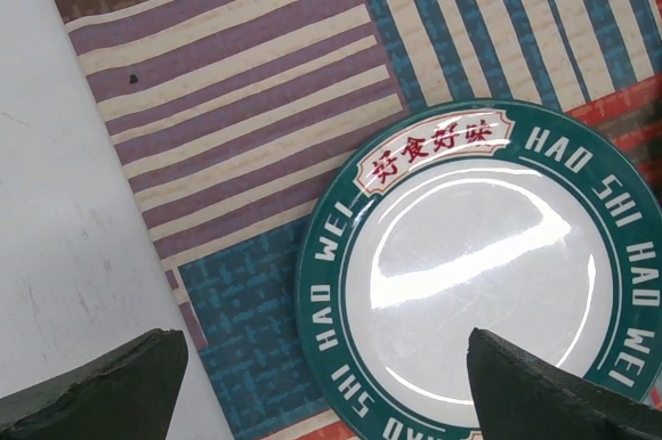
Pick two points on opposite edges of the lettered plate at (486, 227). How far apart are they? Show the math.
True size ≈ 19.9 cm
Edge pixels: (315, 373), (649, 189)
Apparent size = sqrt((649 - 315)^2 + (373 - 189)^2) = 381 px
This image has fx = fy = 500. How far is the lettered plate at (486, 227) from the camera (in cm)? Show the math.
Depth = focal length * true size / apparent size = 500 * 19.9 / 381 = 26.1 cm
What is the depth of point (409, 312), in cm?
27.2
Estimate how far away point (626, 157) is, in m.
0.25
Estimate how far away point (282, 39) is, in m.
0.27
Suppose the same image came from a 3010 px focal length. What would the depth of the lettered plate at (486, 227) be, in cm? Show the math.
Depth = focal length * true size / apparent size = 3010 * 19.9 / 381 = 157.2 cm
